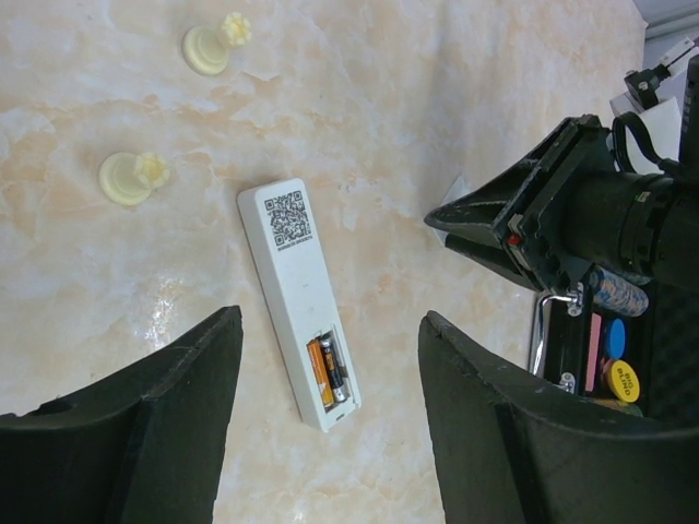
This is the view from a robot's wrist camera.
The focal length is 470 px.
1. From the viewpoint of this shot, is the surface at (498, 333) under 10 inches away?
No.
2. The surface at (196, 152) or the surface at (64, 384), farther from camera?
The surface at (196, 152).
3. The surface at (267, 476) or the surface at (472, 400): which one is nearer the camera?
The surface at (472, 400).
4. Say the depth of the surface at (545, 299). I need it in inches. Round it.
20 inches.
